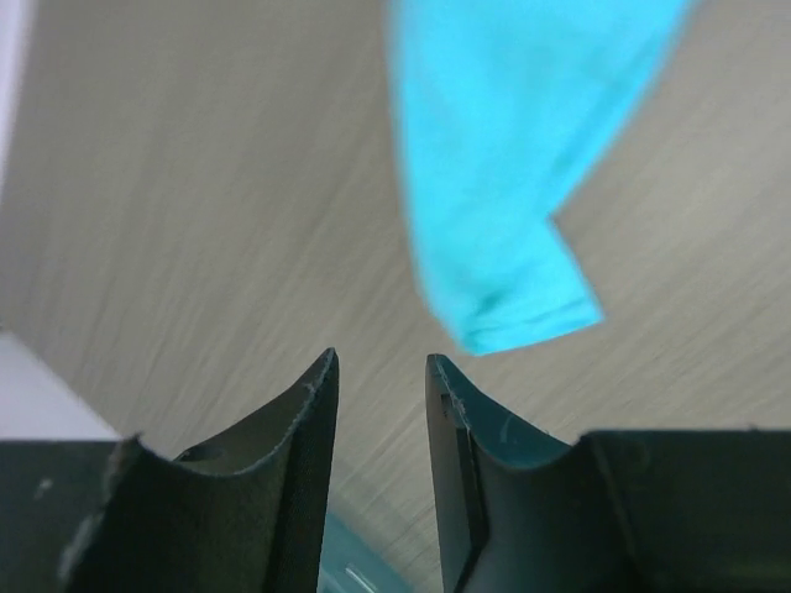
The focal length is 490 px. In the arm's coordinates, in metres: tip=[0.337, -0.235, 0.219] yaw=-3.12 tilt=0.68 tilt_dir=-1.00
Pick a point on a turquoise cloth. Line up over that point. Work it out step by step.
Turquoise cloth: at (514, 92)
Where the gripper would land: (503, 240)
Offset right in the picture ~ 0.002 m
Offset up in the picture ~ 0.092 m
Picture right, in the arm's axes = (cos(yaw), sin(yaw)) = (cos(-3.12), sin(-3.12)) = (-1.000, -0.022)
Picture up, in the arm's axes = (-sin(yaw), cos(yaw)) = (0.022, -1.000)
Move = offset right * picture right + offset up * picture up = 0.002 * (-1.000, -0.022) + 0.092 * (0.022, -1.000) = (0.000, -0.092) m
Target = tip + move = (0.337, -0.235) + (0.000, -0.092) = (0.337, -0.327) m
Distance to move = sqrt(0.000**2 + (-0.092)**2) = 0.092 m
Lined up already (within 0.02 m)? 0.092 >= 0.02, so no
